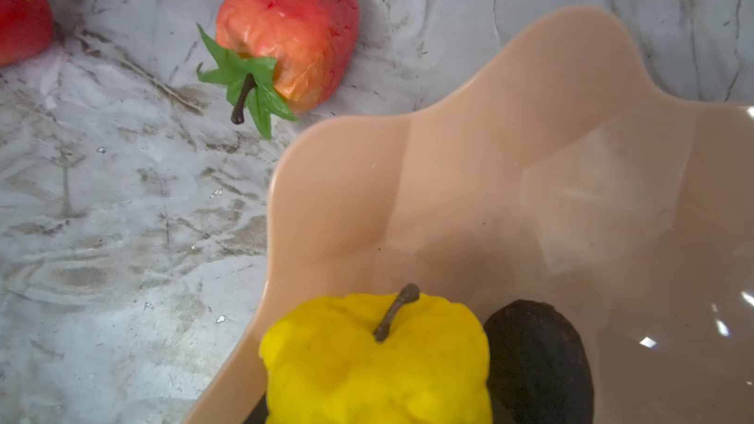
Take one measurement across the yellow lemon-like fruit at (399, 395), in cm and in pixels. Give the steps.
Actual size ≈ 4.8 cm
Edges: (266, 395), (488, 395)
Size in pixels = 488 − 266 = 222 px
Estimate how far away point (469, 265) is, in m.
0.15
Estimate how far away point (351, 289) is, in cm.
12.4
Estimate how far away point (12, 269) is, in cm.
15.8
